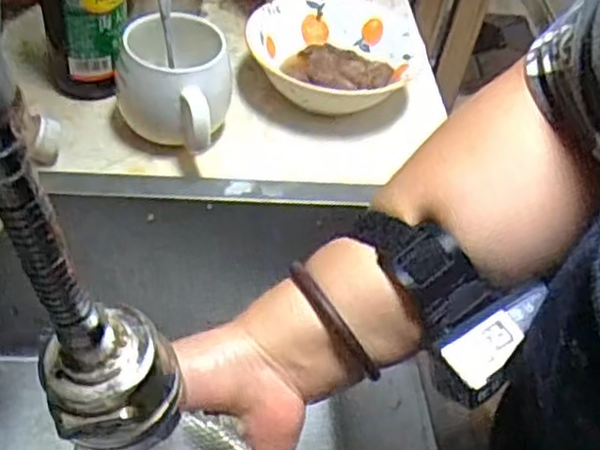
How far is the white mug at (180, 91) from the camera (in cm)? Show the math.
Opposite edges: (173, 12), (173, 147)
Physical span ≈ 10.8 cm
Span in the image = 147 - 12 = 135 px
Focal length ≈ 710 px
Depth = focal length × physical span / span in the image = 710 × 10.8 / 135 = 56.8 cm
